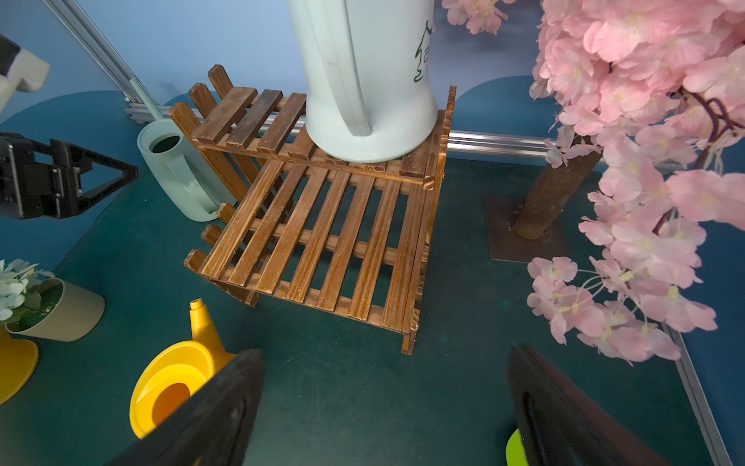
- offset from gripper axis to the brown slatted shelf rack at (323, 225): 7.9 centimetres left, 8.8 centimetres down
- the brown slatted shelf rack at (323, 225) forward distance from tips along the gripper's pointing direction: 27.6 centimetres
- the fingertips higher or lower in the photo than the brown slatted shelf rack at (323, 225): lower
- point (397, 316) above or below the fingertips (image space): above
